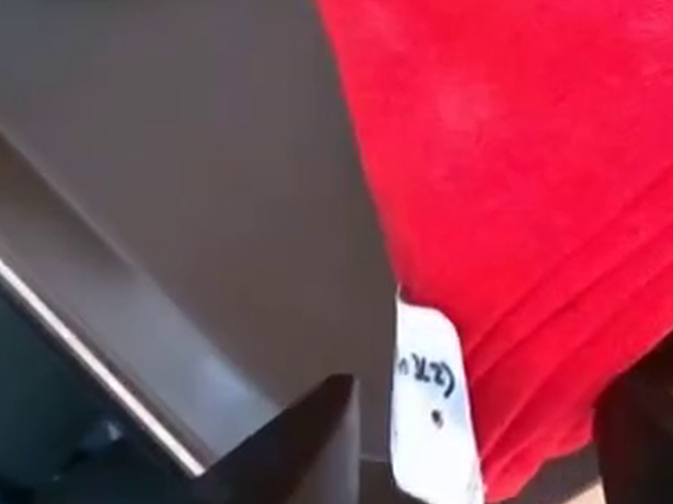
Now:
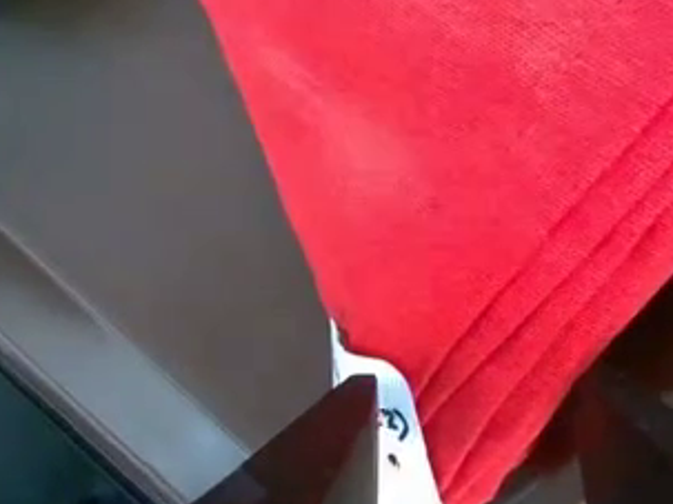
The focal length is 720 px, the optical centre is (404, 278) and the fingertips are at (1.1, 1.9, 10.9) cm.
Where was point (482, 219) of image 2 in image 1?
[562, 183]
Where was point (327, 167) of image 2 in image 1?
[411, 114]
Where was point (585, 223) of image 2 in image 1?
[671, 193]
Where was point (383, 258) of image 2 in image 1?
[455, 210]
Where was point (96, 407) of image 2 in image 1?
[115, 352]
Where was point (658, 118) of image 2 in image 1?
out of view
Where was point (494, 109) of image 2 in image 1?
[594, 77]
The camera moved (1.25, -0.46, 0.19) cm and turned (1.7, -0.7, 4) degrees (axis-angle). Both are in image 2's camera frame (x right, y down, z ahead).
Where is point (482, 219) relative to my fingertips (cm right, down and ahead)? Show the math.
Match in image 1: (562, 183)
Lens distortion: small
Corrected for the turn = (562, 183) rotated by (-1.7, 0.7, -4) degrees = (564, 193)
Parallax in x = 564 - 482 = 82 px
Pixels from centre = 564 - 404 = 160 px
Depth = (focal length · move right - pixels from centre · move ahead) / parallax = (720 · 1.25 - 160 · 0.19) / 82 = (900 - 30.4) / 82 = 869.6 / 82 = 10.6 cm
Right of the camera = (x - centre x) · depth / focal length = (482 - 404) · 10.6 / 720 = 1.1 cm
Down from the camera = (y - centre y) · depth / focal length = (219 - 278) · 10.6 / 720 = -0.9 cm
From the fingertips = (right, down, depth) - fingertips = (1.1, -0.9, 10.6) - (1.1, 1.9, 10.9) = (0.0, -2.8, -0.3) cm
Is that point where the fingertips would close? no
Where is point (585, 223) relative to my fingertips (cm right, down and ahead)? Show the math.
Match in image 1: (671, 193)
Lens distortion: small
Corrected for the turn = (671, 193) rotated by (-1.7, 0.7, -4) degrees = (674, 196)
Parallax in x = 674 - 585 = 89 px
Pixels from centre = 674 - 404 = 270 px
Depth = (focal length · move right - pixels from centre · move ahead) / parallax = (720 · 1.25 - 270 · 0.19) / 89 = (900 - 51.3) / 89 = 848.7 / 89 = 9.5 cm
Right of the camera = (x - centre x) · depth / focal length = (585 - 404) · 9.5 / 720 = 2.4 cm
Down from the camera = (y - centre y) · depth / focal length = (223 - 278) · 9.5 / 720 = -0.7 cm
From the fingertips = (right, down, depth) - fingertips = (2.4, -0.7, 9.5) - (1.1, 1.9, 10.9) = (1.3, -2.6, -1.4) cm
Is that point where the fingertips would close? no
